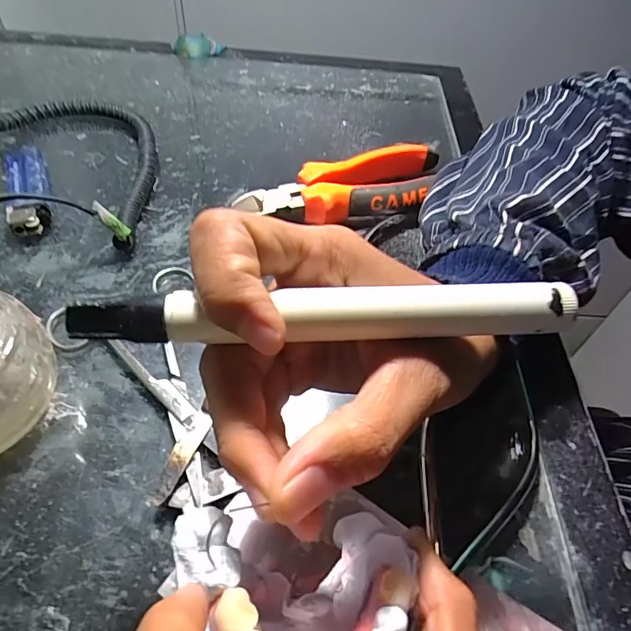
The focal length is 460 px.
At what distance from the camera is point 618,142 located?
282mm

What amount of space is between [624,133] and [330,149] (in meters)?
0.194

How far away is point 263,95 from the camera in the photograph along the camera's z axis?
415 mm

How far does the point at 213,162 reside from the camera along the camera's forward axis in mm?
342

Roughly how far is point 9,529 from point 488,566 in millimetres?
190

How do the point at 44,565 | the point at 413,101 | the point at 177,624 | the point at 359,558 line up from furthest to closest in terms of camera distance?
the point at 413,101 → the point at 44,565 → the point at 359,558 → the point at 177,624

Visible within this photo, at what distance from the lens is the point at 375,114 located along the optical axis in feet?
1.334

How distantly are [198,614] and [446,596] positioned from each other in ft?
0.258

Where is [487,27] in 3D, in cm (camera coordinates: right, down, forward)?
(23.1, -38.8, 62.9)

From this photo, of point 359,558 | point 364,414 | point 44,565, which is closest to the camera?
point 364,414

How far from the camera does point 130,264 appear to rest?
10.72 inches

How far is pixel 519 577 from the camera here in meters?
0.182

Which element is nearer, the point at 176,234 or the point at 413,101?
the point at 176,234

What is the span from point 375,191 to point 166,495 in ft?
0.701

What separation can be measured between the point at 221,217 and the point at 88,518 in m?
0.141

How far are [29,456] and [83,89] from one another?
1.124ft

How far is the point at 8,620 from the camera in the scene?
0.525 feet

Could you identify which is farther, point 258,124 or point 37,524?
point 258,124

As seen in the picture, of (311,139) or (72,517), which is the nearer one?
(72,517)

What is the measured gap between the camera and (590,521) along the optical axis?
0.654ft

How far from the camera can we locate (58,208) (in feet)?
0.970

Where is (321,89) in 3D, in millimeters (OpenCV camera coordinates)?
(5, -208, 425)

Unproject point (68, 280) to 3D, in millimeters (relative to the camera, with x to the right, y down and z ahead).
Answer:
(-142, -20, 261)
